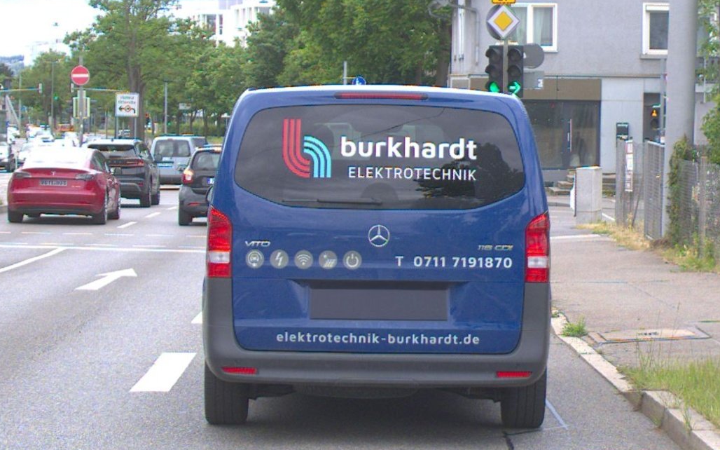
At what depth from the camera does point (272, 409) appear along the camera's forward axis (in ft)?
42.2

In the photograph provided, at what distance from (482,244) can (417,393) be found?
80cm

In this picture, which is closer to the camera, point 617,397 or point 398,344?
point 398,344

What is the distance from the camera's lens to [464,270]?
1197cm

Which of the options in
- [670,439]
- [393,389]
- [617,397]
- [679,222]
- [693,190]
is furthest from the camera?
[679,222]

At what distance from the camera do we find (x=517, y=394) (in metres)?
11.8

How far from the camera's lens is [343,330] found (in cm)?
1197

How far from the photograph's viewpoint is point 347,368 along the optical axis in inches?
468

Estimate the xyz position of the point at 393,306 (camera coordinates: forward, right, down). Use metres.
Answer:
(12.12, 0.17, 0.41)

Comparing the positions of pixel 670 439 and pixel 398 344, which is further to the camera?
pixel 670 439

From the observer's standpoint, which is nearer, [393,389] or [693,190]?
[393,389]

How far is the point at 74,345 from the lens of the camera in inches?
727

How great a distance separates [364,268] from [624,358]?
6.42 meters

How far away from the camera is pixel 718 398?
13.2 metres

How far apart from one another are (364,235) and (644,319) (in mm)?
9248

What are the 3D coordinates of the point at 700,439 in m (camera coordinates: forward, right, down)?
(12.33, 1.75, 1.10)

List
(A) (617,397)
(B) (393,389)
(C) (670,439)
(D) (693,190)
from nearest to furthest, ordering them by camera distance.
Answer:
(B) (393,389) → (C) (670,439) → (A) (617,397) → (D) (693,190)

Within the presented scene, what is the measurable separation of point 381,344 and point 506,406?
114 centimetres

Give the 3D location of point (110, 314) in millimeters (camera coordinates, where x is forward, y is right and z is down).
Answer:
(21523, -2232, 795)

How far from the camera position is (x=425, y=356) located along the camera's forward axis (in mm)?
11986

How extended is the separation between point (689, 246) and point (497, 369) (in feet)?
68.5

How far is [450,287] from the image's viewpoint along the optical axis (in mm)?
11961

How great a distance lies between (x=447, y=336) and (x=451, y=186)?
2.42 feet
